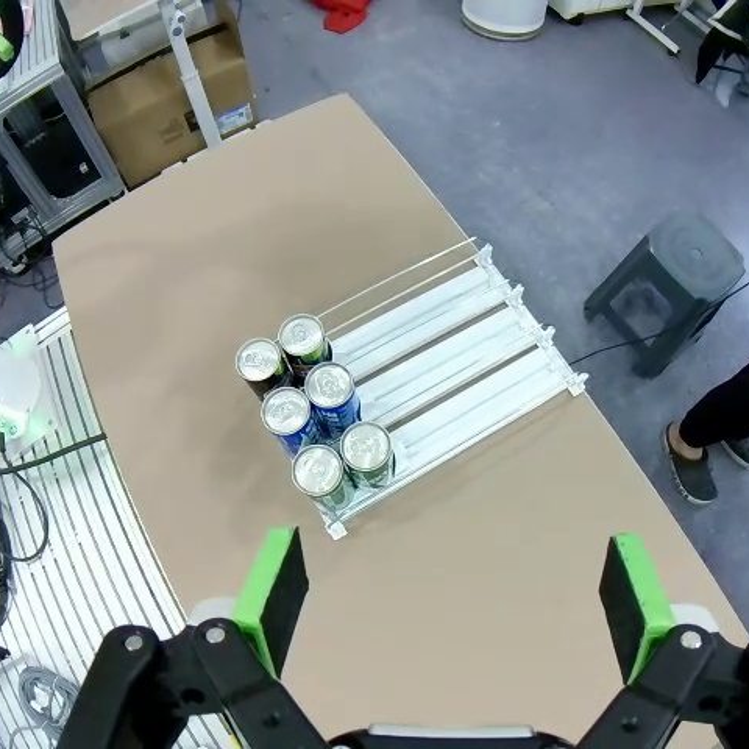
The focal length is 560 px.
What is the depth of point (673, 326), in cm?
150.0
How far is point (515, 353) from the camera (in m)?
0.750
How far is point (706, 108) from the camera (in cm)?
222.9
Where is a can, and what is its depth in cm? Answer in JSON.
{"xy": [367, 445], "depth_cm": 55.9}
